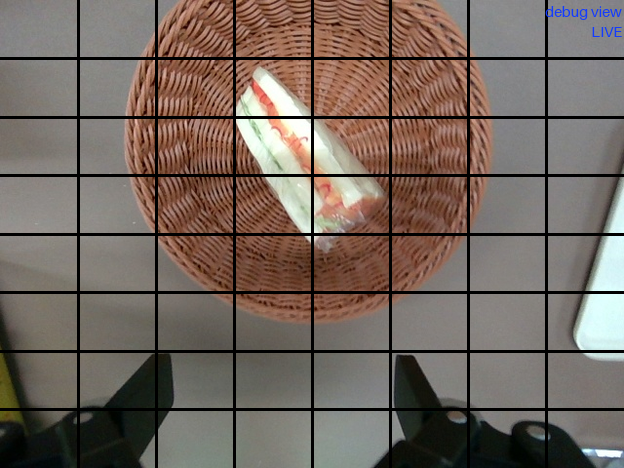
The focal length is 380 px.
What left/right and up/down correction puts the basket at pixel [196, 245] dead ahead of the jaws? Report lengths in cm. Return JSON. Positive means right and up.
{"right_cm": -9.6, "up_cm": 1.5}
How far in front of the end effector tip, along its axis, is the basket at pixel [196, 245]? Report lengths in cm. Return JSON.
{"result_cm": 19.3}
